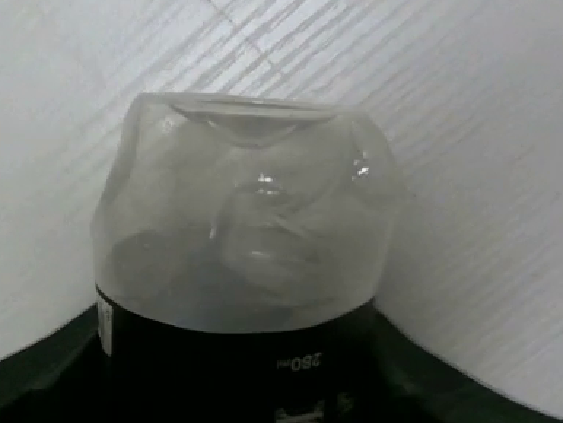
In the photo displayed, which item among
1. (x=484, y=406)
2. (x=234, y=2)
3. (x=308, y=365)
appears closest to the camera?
(x=484, y=406)

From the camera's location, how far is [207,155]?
0.398 feet

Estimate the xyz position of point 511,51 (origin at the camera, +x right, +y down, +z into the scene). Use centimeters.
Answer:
(5.6, -3.9, 14.4)

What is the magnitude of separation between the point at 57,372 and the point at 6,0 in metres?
0.102

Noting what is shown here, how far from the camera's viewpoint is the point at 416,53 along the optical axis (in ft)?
0.473

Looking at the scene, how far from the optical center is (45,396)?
84 millimetres

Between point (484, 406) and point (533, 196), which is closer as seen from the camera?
point (484, 406)

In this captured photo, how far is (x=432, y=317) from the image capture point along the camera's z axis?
154 mm

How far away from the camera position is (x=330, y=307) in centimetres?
10.5

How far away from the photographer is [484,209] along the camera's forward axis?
149 mm

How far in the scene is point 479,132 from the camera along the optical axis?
0.146m

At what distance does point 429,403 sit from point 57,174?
0.114 m

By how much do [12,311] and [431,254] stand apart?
11.6 cm

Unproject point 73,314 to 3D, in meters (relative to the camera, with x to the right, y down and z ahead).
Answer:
(-0.058, 0.029, 0.155)

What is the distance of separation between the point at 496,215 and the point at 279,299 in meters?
0.075

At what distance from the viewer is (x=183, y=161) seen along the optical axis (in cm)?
12.3

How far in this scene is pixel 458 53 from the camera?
144 mm

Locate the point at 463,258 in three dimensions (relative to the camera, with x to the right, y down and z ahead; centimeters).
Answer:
(4.7, 1.3, 15.1)

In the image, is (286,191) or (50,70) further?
(50,70)

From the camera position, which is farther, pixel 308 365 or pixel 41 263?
pixel 41 263

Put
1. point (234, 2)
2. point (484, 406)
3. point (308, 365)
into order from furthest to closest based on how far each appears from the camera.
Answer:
point (234, 2) → point (308, 365) → point (484, 406)

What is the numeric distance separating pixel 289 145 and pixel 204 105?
0.087 feet

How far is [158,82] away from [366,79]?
0.052 m
